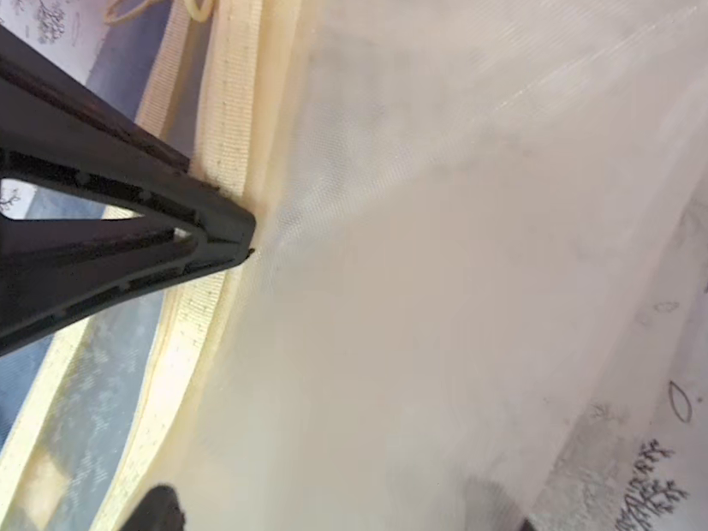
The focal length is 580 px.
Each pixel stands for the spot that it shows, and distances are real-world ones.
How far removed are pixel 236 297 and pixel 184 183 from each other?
5.2 cm

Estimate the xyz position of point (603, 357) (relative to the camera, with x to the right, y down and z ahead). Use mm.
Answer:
(60, 20, 146)

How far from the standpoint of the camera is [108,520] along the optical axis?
19.2 centimetres

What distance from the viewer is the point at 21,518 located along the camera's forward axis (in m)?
0.207

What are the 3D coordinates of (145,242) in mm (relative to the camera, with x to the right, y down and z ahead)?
(-48, -5, 130)

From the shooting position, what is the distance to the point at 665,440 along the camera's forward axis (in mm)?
141

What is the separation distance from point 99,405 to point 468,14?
172 mm

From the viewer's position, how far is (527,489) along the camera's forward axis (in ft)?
0.489

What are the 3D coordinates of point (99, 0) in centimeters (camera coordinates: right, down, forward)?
(-10.8, -10.5, 22.7)

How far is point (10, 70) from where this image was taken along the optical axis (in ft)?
0.343

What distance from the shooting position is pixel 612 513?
0.475 ft

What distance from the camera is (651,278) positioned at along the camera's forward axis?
0.142 m

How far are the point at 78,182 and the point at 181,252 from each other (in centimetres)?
2.9

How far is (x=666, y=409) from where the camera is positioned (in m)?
0.141

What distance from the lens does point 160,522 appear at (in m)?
0.090

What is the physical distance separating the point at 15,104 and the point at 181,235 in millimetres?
45
